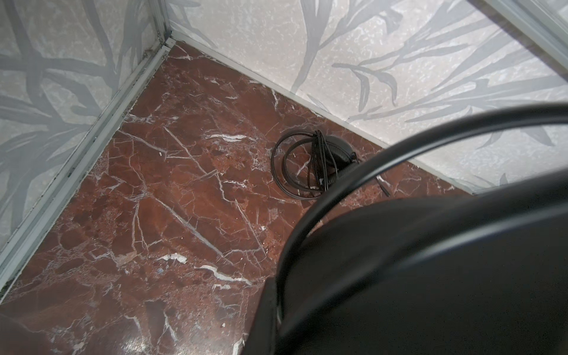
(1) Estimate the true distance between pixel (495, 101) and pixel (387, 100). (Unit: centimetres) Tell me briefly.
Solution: The distance from pixel (495, 101) to pixel (387, 100) is 23.1 centimetres.
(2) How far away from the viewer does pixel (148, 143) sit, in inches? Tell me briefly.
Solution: Seen from the camera, pixel (148, 143) lies at a depth of 17.6 inches.
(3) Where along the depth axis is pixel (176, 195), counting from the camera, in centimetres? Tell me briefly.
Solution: The depth of pixel (176, 195) is 43.8 centimetres.
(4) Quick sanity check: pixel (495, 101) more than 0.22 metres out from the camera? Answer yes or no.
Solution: yes
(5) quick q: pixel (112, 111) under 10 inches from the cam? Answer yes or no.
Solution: no
